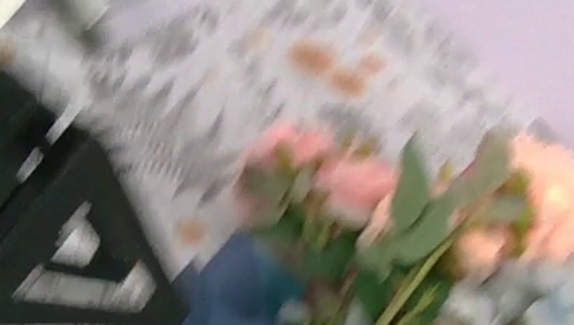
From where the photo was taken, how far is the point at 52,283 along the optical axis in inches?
8.16

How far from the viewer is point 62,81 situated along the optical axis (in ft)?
1.794

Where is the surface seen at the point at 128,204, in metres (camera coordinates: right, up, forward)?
(-0.047, -0.013, 0.208)

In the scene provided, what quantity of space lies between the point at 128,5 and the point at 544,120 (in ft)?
1.608

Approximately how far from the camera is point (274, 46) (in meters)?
0.627

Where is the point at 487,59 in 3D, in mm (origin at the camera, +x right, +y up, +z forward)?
(187, 94, 656)

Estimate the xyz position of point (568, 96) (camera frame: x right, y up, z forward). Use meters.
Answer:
(0.239, 0.055, 0.590)

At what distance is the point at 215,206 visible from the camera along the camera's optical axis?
0.491m

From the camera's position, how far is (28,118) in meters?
0.180

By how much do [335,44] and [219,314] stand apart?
1.183 ft

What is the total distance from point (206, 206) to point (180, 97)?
4.34 inches

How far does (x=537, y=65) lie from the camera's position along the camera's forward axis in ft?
2.002

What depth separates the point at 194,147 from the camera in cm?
52.5

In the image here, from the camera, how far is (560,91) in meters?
0.596

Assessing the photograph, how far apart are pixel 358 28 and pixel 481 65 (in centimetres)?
12.1

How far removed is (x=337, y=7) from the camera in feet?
2.244

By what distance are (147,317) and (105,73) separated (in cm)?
36.9
